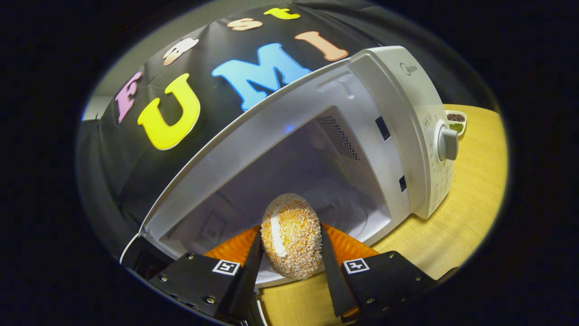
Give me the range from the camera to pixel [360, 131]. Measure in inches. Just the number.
4.0
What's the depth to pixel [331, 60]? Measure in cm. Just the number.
46.0
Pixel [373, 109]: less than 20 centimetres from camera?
yes
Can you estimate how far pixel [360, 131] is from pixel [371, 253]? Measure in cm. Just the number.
10.4
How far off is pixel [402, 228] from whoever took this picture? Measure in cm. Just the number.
14.8
